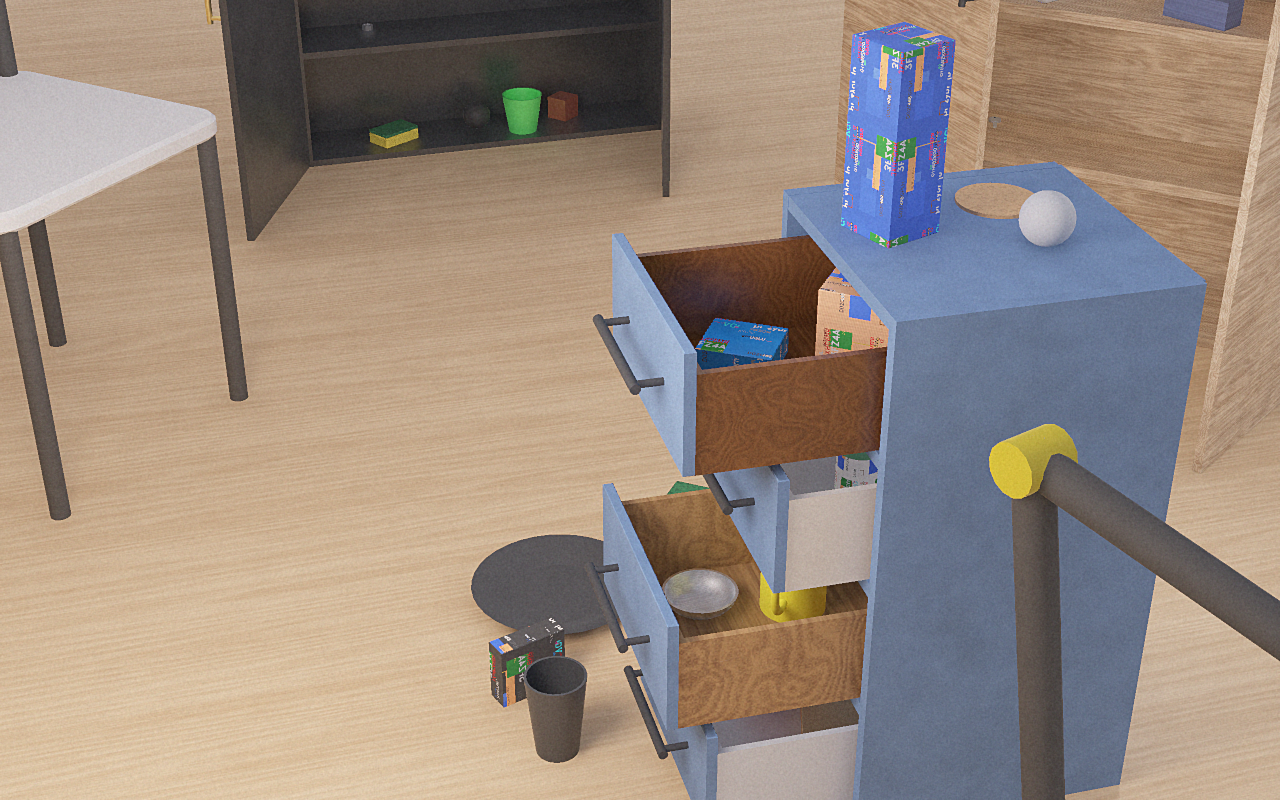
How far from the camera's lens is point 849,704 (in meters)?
2.031

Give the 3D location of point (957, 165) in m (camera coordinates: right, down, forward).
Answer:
(0.486, -0.359, 2.701)

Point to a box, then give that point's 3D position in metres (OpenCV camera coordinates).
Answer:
[740,344], at (0.104, -0.057, 1.819)

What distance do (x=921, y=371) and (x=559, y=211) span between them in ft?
5.969

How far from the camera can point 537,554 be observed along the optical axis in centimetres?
234.7

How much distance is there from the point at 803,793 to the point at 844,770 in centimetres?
5.0

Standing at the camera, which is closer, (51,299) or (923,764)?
(923,764)

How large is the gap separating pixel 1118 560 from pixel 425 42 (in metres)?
2.126

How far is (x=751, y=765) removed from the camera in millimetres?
1851

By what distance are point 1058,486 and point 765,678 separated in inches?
16.43

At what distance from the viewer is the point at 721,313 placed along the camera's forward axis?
1.881 meters

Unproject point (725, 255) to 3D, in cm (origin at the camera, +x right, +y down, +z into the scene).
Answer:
(9.0, -15.1, 184.8)

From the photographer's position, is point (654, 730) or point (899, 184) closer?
point (899, 184)

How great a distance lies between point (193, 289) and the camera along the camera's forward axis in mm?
3076

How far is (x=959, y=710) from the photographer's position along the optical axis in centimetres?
185.3

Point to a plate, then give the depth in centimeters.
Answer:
(542, 583), 230.1 centimeters

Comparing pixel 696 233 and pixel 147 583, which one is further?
pixel 696 233

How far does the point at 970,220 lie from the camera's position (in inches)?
70.77

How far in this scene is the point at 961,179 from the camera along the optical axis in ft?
6.209
